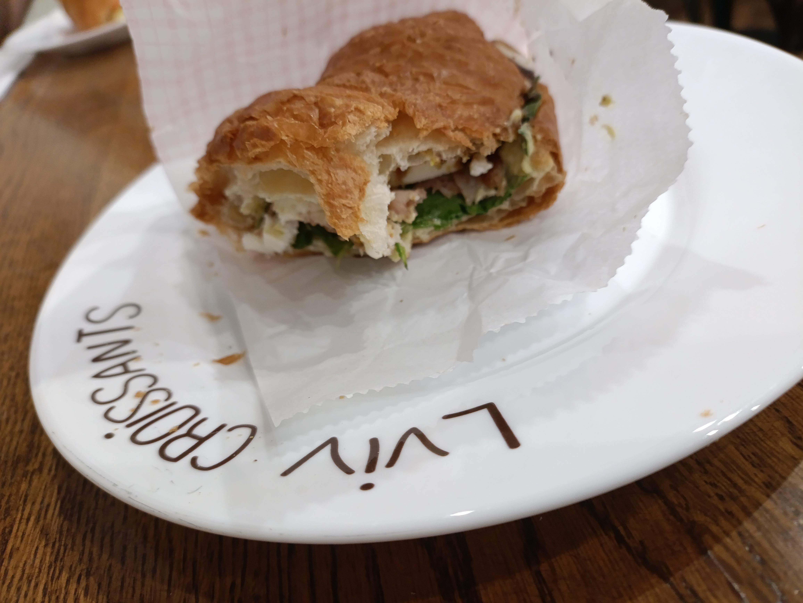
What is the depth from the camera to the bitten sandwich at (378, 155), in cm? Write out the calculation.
Edge pixels: (192, 214), (538, 78)
Real size parallel to the image plane ≈ 13.8 cm
Size in pixels = √((538 - 192)² + (214 - 78)²) = 372 px
Focal length ≈ 580 px
Depth = focal length · real size / size in pixels = 580 · 13.8 / 372 = 21.5 cm
